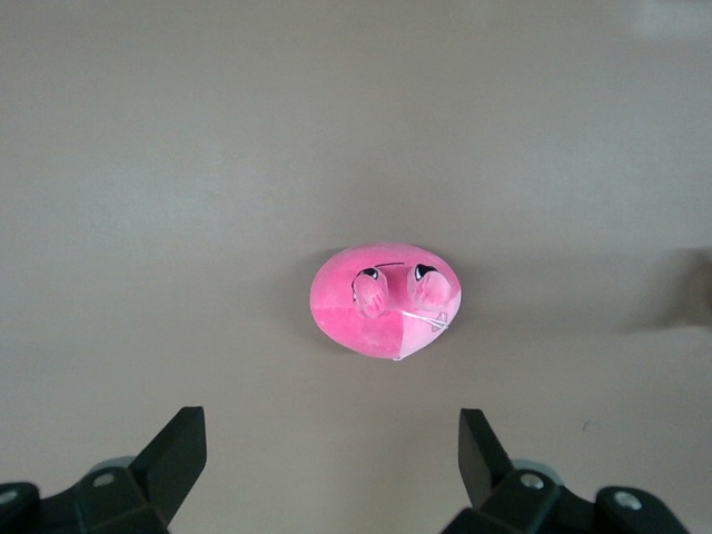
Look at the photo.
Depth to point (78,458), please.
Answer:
roughly 632 mm
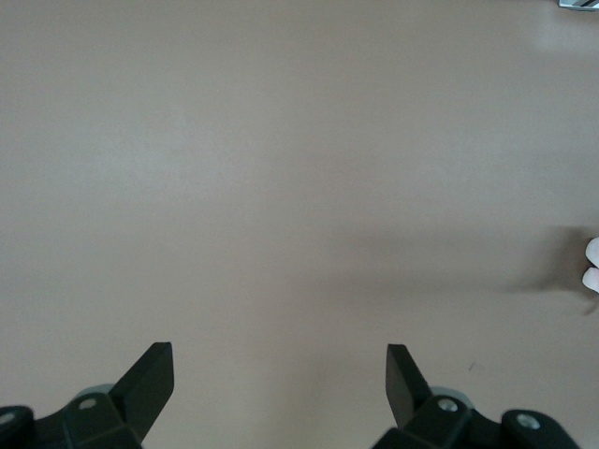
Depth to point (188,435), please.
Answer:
roughly 652 mm
